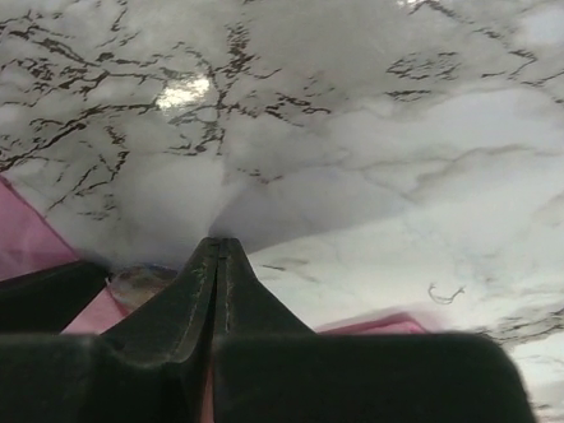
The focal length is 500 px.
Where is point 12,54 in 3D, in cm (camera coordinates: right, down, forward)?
(-6.4, -3.7, 11.1)

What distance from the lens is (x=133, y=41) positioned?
107 millimetres

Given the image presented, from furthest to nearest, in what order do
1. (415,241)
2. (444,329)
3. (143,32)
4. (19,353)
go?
1. (444,329)
2. (415,241)
3. (143,32)
4. (19,353)

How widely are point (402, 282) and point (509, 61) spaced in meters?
0.073

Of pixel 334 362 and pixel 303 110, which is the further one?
pixel 303 110

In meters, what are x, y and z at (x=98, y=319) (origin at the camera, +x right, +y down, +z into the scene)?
(-0.067, 0.039, 0.180)

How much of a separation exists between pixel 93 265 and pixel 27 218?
0.026 meters

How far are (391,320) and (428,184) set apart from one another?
0.058 metres

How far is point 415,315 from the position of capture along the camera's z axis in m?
0.166

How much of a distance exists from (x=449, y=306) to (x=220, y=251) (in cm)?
7.7

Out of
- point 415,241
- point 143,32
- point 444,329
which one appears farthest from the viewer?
point 444,329

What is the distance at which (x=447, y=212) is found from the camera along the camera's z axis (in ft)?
0.441

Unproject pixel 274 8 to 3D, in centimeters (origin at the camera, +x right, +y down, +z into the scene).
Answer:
(-0.1, -4.2, 10.0)

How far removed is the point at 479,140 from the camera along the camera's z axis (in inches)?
4.67

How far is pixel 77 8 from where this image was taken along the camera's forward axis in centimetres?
10.3

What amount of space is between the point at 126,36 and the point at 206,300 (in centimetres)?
6.0

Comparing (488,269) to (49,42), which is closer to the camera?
(49,42)

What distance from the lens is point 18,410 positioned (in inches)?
1.19

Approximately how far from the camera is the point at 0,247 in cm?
15.8

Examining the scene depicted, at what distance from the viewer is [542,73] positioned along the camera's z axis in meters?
0.106

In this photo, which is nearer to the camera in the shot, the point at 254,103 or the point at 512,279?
the point at 254,103

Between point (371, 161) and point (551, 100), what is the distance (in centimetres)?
4.0

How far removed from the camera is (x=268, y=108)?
0.117 m
